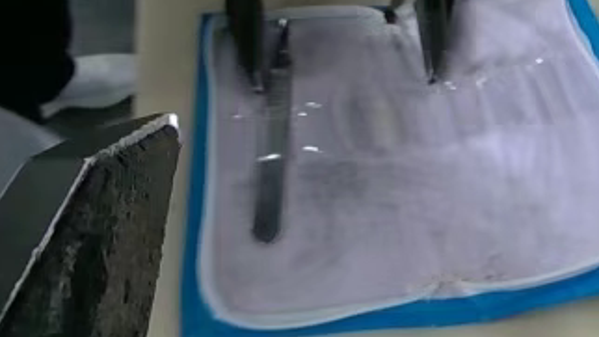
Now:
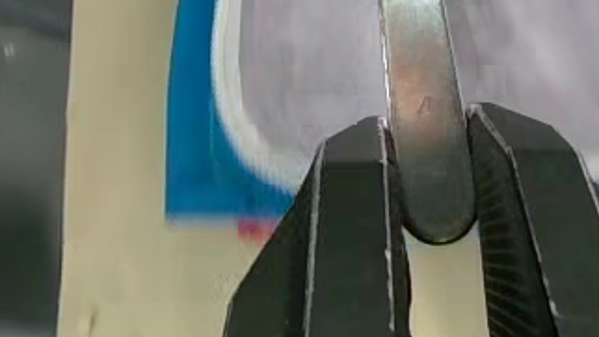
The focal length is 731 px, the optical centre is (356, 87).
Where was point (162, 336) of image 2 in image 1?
out of view
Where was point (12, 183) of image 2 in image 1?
out of view
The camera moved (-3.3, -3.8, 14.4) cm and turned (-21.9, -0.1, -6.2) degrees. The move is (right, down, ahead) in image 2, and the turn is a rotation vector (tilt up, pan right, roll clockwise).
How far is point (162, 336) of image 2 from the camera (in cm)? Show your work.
In image 1: out of view, so can't triangulate
Depth by eye ≈ 11.6 cm
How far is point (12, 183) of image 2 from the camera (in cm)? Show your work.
In image 1: out of view, so can't triangulate
Depth by eye ≈ 82.4 cm
